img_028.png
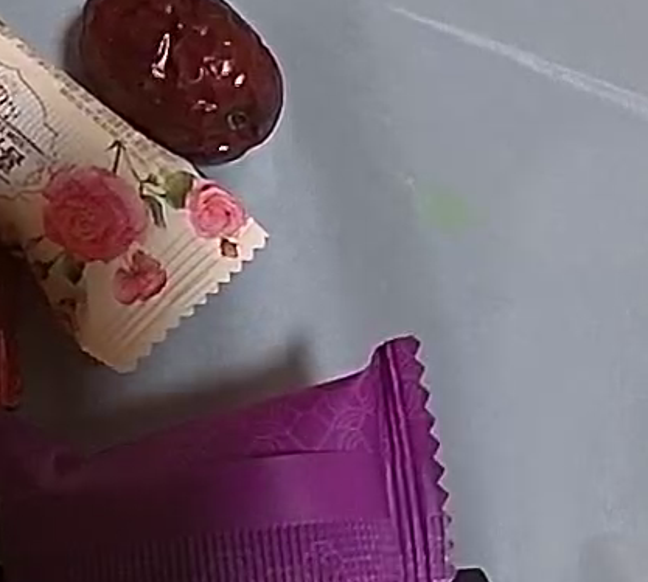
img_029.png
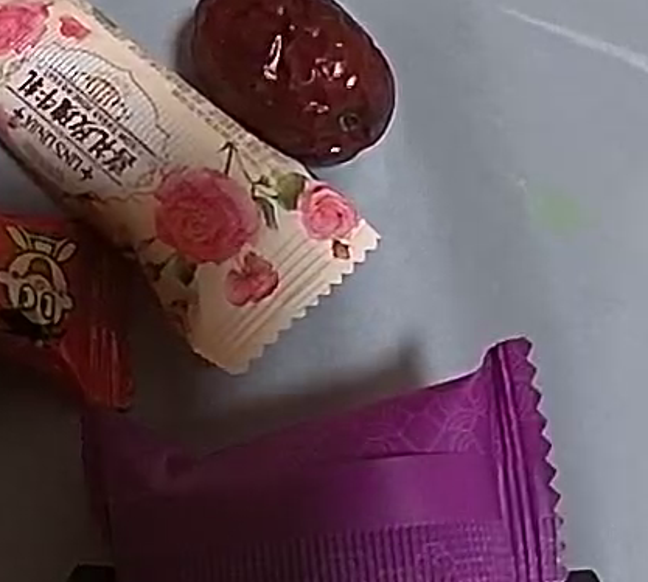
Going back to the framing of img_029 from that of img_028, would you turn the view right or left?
Left.
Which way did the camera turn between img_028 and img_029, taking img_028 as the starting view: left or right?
Left.
